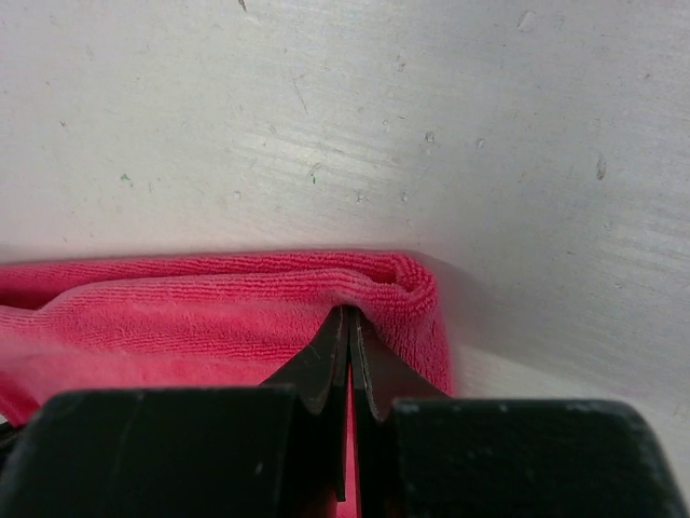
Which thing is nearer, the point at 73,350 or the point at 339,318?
the point at 339,318

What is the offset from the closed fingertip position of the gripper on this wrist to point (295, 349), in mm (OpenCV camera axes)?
(-21, 15, 18)

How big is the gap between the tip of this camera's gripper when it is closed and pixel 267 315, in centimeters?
3.4

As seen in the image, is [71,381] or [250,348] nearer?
[250,348]

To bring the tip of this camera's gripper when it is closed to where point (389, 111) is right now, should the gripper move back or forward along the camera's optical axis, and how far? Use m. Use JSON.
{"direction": "back", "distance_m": 0.032}

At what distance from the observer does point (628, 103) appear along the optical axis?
0.10 m

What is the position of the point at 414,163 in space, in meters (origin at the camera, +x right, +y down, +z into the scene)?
(0.018, -0.029, 0.122)

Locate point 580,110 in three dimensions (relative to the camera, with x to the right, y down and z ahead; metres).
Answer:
(0.054, -0.037, 0.100)

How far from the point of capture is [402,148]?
12.1 cm

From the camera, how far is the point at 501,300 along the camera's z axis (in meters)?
0.13

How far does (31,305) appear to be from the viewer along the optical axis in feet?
0.75

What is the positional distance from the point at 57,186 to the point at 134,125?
65 mm

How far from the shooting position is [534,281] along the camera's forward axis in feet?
0.41

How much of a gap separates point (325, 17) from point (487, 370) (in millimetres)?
121

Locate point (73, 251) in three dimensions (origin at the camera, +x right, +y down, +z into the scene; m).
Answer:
(-0.140, -0.007, 0.210)

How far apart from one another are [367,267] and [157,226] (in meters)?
0.10

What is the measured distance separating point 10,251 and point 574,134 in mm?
279

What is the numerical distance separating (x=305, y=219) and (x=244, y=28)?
60 millimetres

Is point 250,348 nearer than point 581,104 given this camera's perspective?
No

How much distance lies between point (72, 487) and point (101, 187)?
0.588 feet

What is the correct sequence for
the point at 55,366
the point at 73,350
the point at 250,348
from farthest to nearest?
the point at 55,366 > the point at 73,350 > the point at 250,348

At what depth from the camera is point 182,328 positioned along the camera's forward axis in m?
0.18

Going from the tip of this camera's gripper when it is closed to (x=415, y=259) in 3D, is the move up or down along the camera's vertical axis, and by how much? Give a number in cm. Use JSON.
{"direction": "up", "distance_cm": 2.0}

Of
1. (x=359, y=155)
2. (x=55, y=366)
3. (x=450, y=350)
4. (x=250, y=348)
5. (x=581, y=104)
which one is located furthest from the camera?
(x=55, y=366)

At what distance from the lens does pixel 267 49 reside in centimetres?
12.2

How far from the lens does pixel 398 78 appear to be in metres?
0.11

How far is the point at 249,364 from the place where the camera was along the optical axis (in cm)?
17.8
